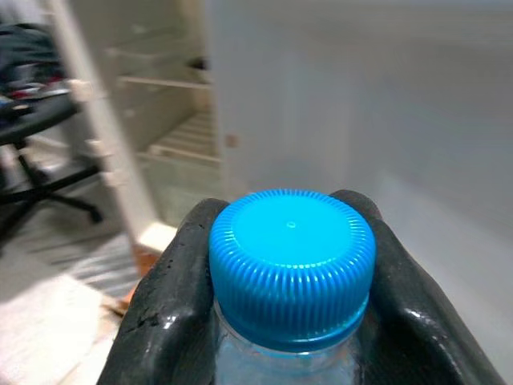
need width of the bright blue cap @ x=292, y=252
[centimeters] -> 3.1 cm
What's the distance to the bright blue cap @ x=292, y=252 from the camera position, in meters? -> 0.059 m
